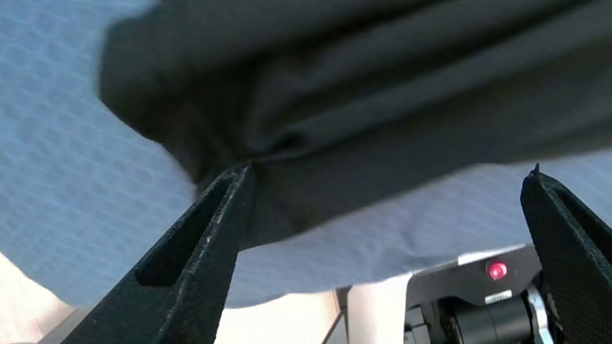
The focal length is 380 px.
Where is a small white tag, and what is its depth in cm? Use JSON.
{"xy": [498, 297], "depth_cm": 55.3}
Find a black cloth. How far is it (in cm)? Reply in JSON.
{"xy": [364, 82], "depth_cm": 12.2}
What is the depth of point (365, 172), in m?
0.135
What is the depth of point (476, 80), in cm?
12.4
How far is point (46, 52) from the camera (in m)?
0.133
